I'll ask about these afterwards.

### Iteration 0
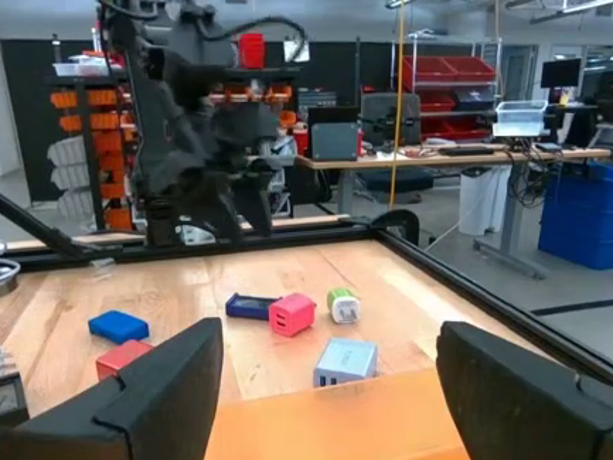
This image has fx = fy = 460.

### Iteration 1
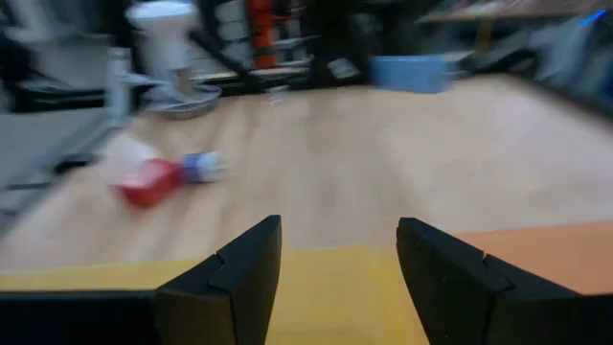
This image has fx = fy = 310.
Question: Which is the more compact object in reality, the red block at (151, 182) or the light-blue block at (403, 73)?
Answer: The red block.

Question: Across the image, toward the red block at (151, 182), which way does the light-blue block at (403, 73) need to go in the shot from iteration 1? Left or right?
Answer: Left.

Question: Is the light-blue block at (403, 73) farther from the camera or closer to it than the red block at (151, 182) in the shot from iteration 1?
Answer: Farther.

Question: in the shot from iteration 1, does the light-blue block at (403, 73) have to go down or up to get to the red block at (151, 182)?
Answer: Down.

